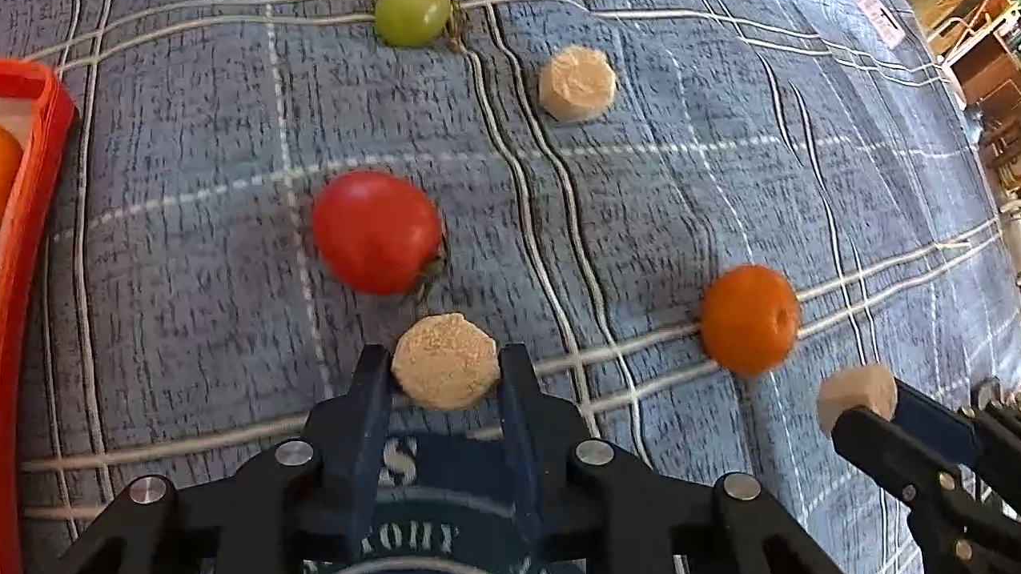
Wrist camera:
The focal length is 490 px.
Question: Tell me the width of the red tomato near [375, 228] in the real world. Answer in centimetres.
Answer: ~3.3 cm

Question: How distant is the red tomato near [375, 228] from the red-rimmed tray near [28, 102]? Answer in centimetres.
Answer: ~13.6 cm

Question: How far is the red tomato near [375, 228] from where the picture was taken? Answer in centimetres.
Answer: ~11.9 cm

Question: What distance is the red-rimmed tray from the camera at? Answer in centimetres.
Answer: ~12.2 cm

